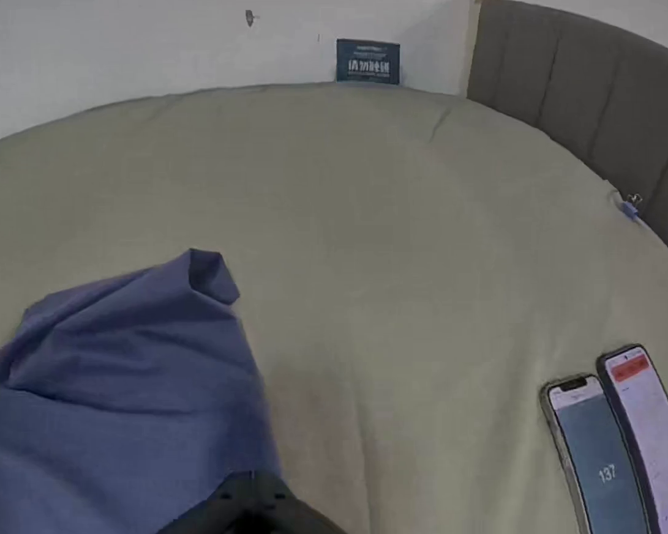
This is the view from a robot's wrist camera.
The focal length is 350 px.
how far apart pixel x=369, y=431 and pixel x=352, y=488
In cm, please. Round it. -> 3 centimeters
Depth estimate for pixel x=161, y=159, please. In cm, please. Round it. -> 42 centimeters
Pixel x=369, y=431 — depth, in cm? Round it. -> 18 centimeters
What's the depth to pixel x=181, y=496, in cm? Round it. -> 13 centimeters
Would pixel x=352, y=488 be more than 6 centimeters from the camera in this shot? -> Yes
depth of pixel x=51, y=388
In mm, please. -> 154 millimeters
